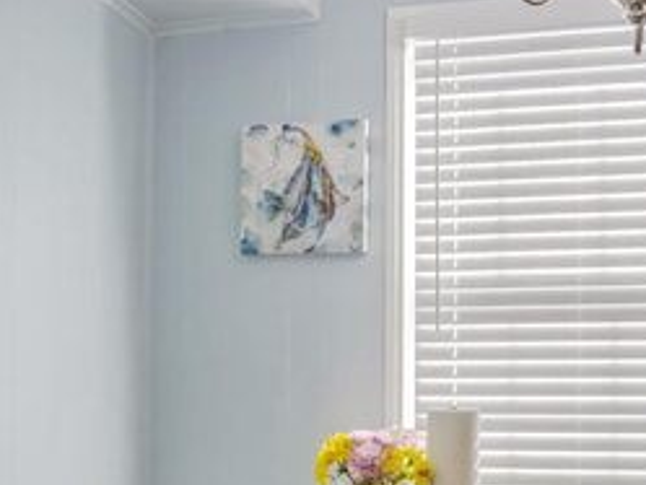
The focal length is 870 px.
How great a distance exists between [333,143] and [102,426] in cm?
108

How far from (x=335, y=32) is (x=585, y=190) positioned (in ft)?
2.98

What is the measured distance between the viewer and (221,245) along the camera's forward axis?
2802 millimetres

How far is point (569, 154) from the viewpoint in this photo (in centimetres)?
255

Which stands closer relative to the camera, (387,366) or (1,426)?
(1,426)

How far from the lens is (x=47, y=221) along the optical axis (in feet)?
7.79

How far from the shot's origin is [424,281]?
2.64 m

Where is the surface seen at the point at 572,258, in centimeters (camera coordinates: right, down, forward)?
(73, 5, 250)

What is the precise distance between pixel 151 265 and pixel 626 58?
61.8 inches

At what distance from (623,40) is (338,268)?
3.48 feet

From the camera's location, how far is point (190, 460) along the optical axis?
8.95 ft

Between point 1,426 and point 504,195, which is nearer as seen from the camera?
point 1,426

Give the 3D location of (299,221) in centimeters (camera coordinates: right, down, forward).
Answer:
(-6, -6, 272)

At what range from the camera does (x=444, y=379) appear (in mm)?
2565

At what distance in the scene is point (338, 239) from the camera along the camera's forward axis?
267 centimetres

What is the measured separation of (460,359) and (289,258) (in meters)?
0.61

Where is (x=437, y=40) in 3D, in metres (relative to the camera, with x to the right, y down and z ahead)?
(0.35, -0.60, 2.71)

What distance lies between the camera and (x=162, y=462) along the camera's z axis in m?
2.75

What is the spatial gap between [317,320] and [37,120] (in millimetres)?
946

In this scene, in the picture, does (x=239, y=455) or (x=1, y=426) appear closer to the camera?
(x=1, y=426)

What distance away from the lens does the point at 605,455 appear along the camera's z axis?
2.38 meters
